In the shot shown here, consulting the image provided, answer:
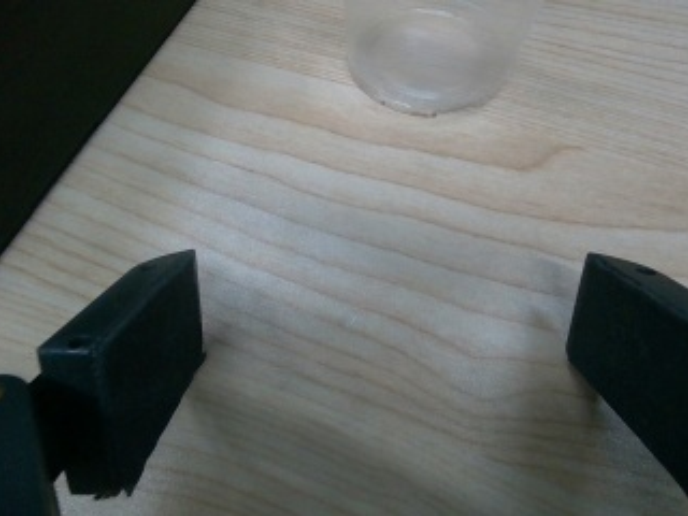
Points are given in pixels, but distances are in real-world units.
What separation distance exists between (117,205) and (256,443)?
7.0cm

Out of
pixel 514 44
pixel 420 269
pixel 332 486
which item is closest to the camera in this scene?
pixel 332 486

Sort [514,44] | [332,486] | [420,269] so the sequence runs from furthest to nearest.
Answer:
1. [514,44]
2. [420,269]
3. [332,486]

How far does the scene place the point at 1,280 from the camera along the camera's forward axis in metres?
0.108

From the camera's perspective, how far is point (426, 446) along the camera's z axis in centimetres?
9.2

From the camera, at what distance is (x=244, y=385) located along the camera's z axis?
97 millimetres

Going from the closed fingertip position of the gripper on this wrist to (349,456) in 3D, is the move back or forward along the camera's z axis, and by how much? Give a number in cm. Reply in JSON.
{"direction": "back", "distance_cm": 2.2}

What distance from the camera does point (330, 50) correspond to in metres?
0.144

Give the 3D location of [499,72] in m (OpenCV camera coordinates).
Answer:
(0.046, -0.055, 0.138)

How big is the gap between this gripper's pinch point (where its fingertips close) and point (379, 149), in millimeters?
38

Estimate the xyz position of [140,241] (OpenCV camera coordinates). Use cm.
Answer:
(-4.9, -0.4, 11.3)

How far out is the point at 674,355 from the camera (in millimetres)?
65

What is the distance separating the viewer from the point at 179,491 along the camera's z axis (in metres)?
0.088

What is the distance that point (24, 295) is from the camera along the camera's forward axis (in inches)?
4.19

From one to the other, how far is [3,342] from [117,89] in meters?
0.074

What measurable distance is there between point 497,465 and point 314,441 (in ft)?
0.117

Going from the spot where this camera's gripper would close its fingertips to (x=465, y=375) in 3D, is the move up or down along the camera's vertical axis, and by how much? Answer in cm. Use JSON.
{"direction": "down", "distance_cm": 1.8}

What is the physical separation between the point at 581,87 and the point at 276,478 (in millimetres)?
133

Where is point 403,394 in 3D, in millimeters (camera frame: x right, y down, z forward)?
(12, 28, 96)

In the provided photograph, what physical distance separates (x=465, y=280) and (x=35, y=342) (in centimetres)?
9.7

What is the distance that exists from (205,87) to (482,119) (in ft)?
0.265

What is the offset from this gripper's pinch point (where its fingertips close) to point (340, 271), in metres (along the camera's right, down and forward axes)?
(-0.008, -0.003, -0.003)

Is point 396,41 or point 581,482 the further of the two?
point 396,41

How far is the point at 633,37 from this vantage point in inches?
5.79

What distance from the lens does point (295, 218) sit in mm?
116

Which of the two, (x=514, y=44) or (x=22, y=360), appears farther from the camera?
(x=514, y=44)
